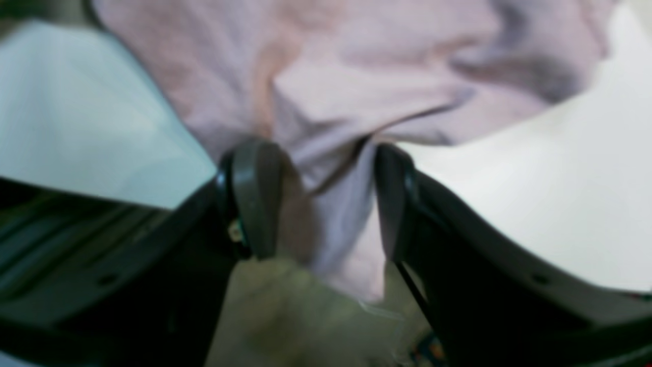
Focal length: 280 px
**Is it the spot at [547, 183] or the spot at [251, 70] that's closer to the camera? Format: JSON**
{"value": "spot at [251, 70]"}

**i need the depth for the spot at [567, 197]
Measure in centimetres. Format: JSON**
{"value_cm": 13.9}

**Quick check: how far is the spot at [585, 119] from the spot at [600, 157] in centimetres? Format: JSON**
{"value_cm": 2.3}

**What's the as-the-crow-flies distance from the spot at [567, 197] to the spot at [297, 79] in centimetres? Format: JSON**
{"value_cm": 14.5}

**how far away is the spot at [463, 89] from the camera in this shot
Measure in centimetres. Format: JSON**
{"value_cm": 10.1}

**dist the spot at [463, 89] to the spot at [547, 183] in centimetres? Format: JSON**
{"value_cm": 7.6}

